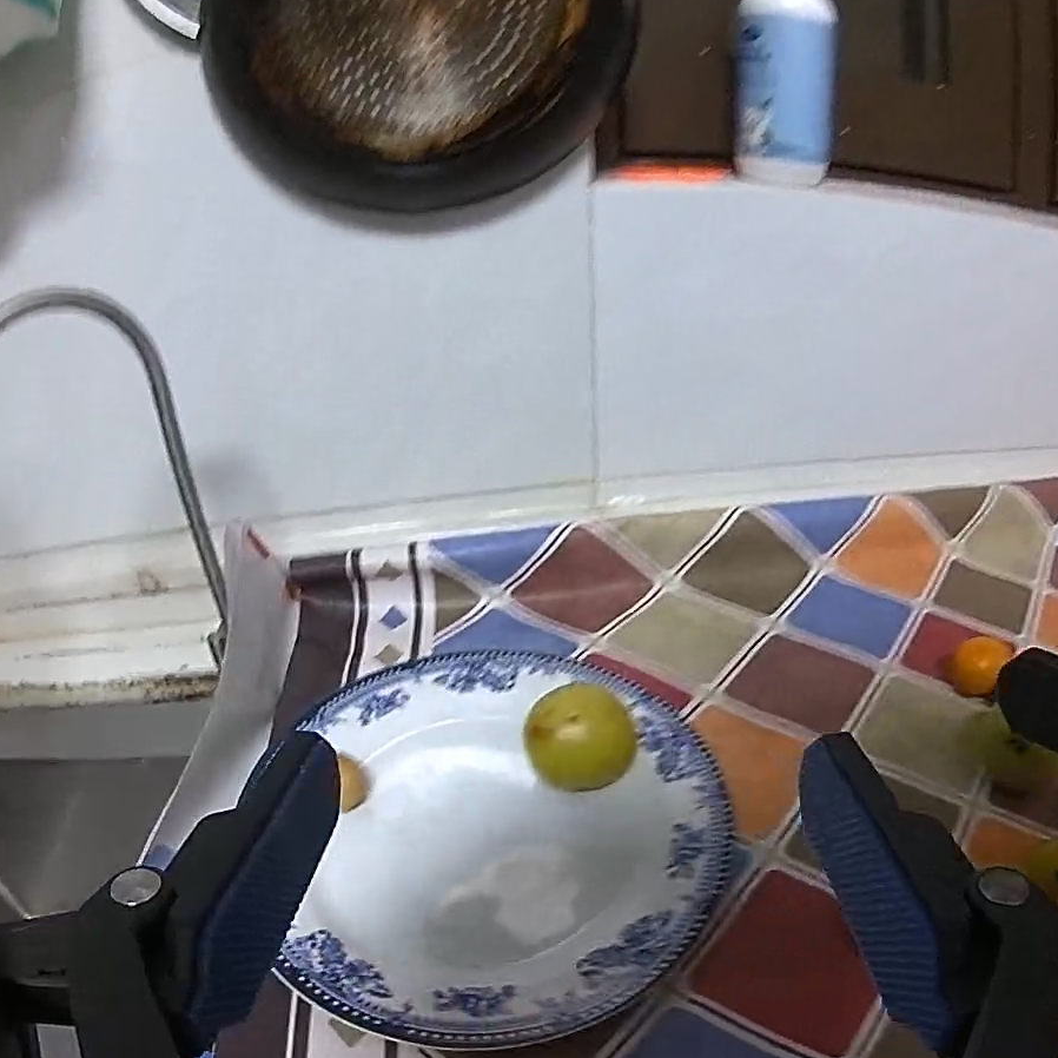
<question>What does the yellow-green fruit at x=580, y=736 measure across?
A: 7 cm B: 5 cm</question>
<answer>B: 5 cm</answer>
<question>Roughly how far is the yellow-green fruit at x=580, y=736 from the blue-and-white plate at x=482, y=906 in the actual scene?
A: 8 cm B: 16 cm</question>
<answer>A: 8 cm</answer>
